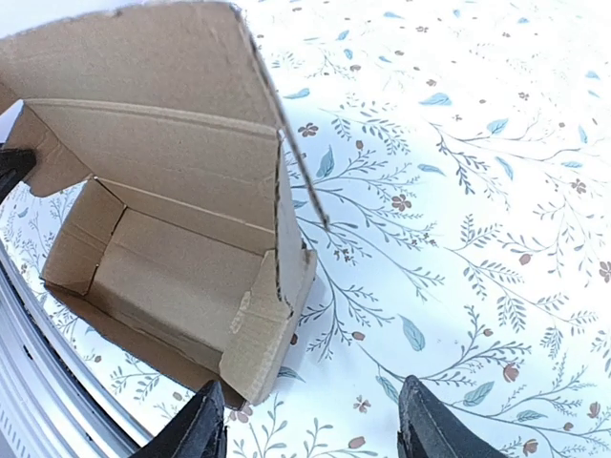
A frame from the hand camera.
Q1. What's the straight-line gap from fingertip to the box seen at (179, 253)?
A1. Approximately 7.2 inches

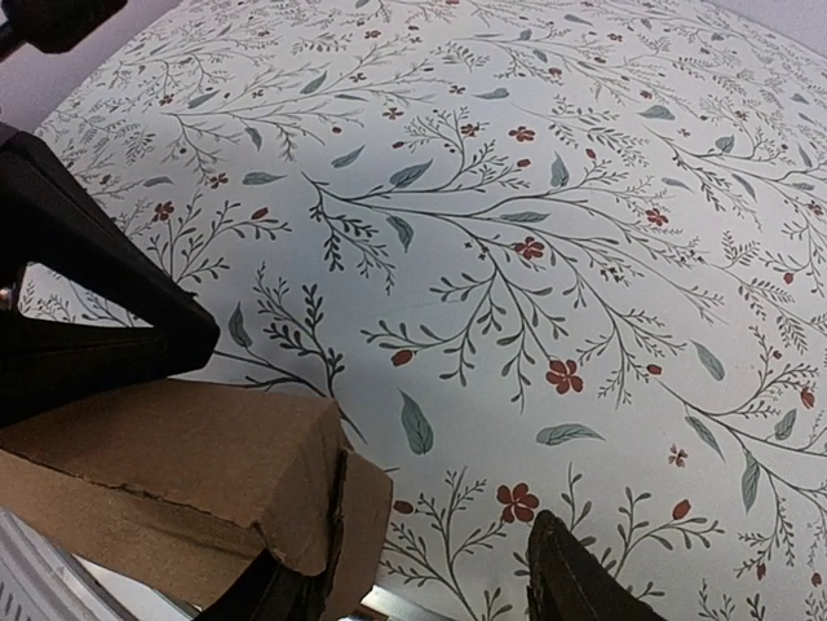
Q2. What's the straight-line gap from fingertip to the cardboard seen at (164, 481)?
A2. Approximately 2.3 inches

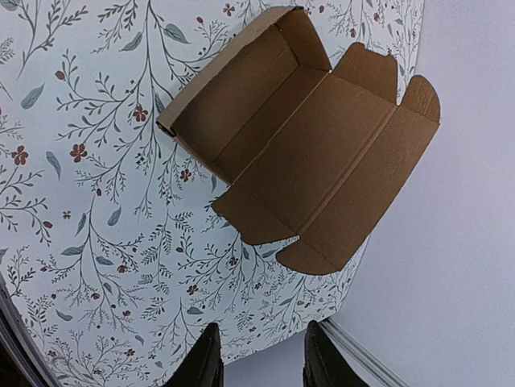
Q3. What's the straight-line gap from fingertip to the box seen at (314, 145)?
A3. Approximately 8.1 inches

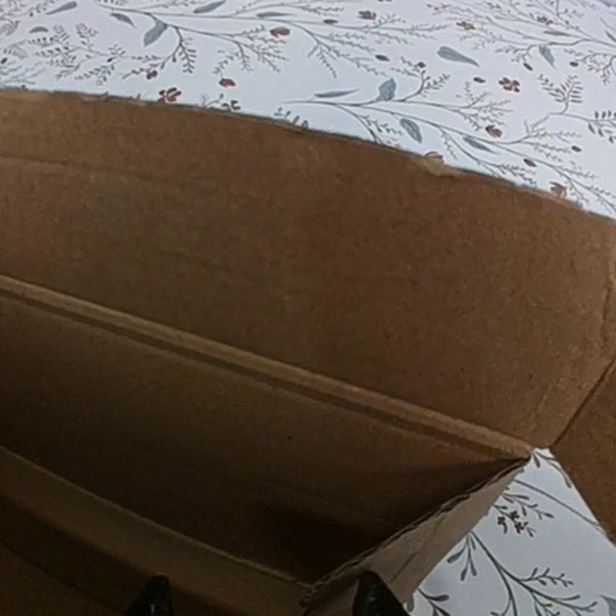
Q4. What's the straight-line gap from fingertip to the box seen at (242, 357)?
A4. Approximately 1.9 inches

